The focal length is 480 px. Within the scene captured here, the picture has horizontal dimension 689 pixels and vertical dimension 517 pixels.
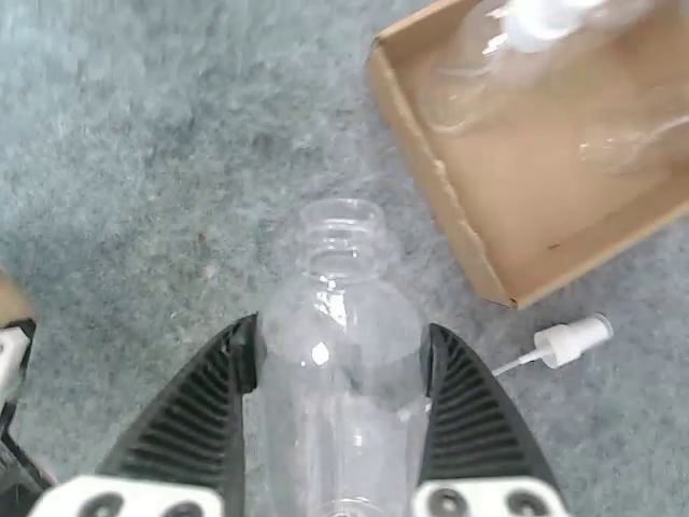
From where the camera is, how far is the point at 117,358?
0.910 feet

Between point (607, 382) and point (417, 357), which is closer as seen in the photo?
point (417, 357)

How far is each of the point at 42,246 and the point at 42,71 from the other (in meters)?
0.100

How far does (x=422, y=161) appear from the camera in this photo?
27.5 cm

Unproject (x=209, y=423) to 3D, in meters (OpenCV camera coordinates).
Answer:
(-0.029, 0.032, 0.095)

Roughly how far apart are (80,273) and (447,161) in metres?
0.227

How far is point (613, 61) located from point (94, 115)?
335mm

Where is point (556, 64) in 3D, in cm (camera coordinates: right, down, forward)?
(13.5, -13.1, 32.7)

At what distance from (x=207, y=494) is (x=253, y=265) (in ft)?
0.721

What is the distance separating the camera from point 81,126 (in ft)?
0.913

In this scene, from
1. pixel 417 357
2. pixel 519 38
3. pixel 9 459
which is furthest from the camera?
pixel 9 459

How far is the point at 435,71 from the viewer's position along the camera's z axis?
0.314 meters

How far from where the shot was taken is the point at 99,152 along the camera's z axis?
0.279 metres

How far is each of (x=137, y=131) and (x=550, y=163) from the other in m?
0.260

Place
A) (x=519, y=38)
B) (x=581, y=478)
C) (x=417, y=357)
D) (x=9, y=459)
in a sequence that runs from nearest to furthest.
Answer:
(x=417, y=357) → (x=519, y=38) → (x=9, y=459) → (x=581, y=478)

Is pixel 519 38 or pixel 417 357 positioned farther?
pixel 519 38

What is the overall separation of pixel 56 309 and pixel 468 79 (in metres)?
0.286

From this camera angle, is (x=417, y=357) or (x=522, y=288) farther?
(x=522, y=288)

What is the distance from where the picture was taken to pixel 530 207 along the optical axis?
0.317 meters

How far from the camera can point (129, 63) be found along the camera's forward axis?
283mm

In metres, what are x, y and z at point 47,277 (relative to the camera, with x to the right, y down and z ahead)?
(-0.173, 0.010, 0.274)

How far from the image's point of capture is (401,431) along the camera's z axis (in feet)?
0.453

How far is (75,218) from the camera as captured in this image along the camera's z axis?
276 millimetres
